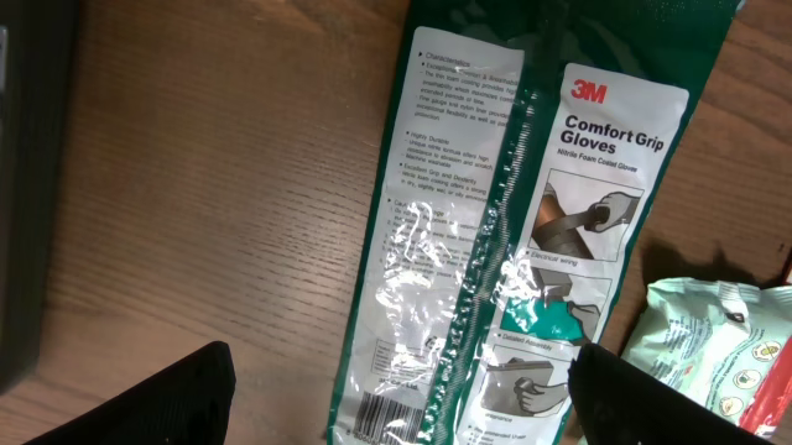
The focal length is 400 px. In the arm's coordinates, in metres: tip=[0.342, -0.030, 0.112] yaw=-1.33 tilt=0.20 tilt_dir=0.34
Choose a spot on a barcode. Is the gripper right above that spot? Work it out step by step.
Barcode: at (386, 420)
Spot straight below the gripper: (401, 235)
Gap right in the picture ≈ -0.007 m
Gap up in the picture ≈ -0.111 m
Picture right, in the arm's axes = (cos(yaw), sin(yaw)) = (cos(-1.33), sin(-1.33)) = (0.238, -0.971)
Picture up, in the arm's axes = (-sin(yaw), cos(yaw)) = (0.971, 0.238)
Move = gap right × picture right + gap up × picture up = -0.007 × (0.238, -0.971) + (-0.111) × (0.971, 0.238) = (-0.109, -0.020) m
Goal = tip + move = (0.342, -0.030) + (-0.109, -0.020) = (0.233, -0.050) m
Distance to move = √((-0.109)² + (-0.020)²) = 0.111 m
Lined up (within 0.02 m)? 0.111 ≥ 0.02, so no
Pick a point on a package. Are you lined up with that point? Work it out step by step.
Package: at (548, 88)
Spot straight below the gripper: (401, 235)
Gap right in the picture ≈ 0.065 m
Gap up in the picture ≈ 0.071 m
Picture right, in the arm's axes = (cos(yaw), sin(yaw)) = (cos(-1.33), sin(-1.33)) = (0.238, -0.971)
Picture up, in the arm's axes = (-sin(yaw), cos(yaw)) = (0.971, 0.238)
Move = gap right × picture right + gap up × picture up = 0.065 × (0.238, -0.971) + 0.071 × (0.971, 0.238) = (0.084, -0.046) m
Goal = tip + move = (0.342, -0.030) + (0.084, -0.046) = (0.426, -0.076) m
Distance to move = √(0.084² + (-0.046)²) = 0.096 m
Lined up (within 0.02 m)? 0.096 ≥ 0.02, so no
